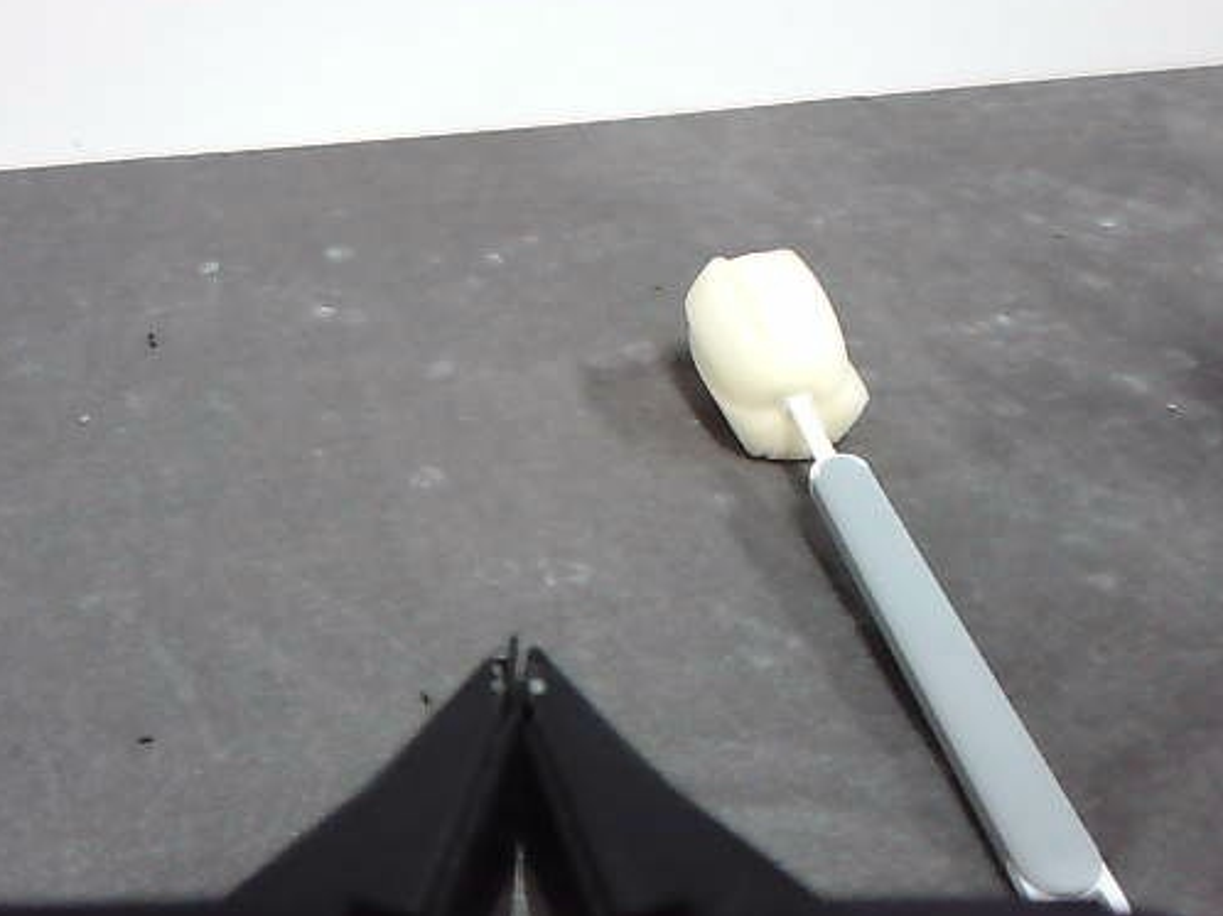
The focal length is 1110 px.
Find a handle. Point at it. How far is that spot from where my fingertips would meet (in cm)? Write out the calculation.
Where the fingertips would meet: at (516, 686), depth: about 13.3 cm
Handle: at (1047, 850), depth: about 24.3 cm
Forward = object depth - fingertip depth = 24.3 - 13.3 = 11.0 cm
Right of the fingertips: about 11.5 cm
Down from the fingertips: about 5.8 cm
Straight-line distance = sqrt(forward^2 + right^2 + down^2) = sqrt(11.0^2 + 11.5^2 + 5.8^2) = 16.9 cm
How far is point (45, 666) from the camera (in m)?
0.310
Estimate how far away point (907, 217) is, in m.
0.612
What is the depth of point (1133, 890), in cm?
24.6
